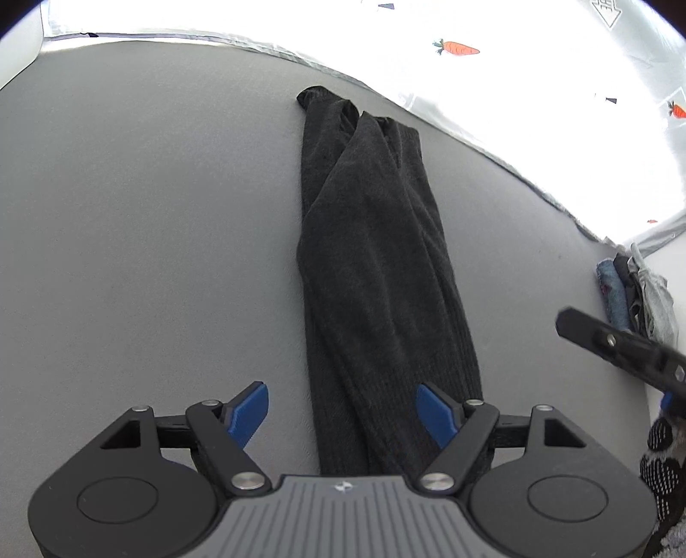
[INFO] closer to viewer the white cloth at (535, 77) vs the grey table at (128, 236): the grey table
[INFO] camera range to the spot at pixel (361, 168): 31 cm
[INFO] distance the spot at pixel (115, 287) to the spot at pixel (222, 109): 25 cm
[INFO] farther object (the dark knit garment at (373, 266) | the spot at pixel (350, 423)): the dark knit garment at (373, 266)
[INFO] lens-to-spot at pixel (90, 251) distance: 19 cm
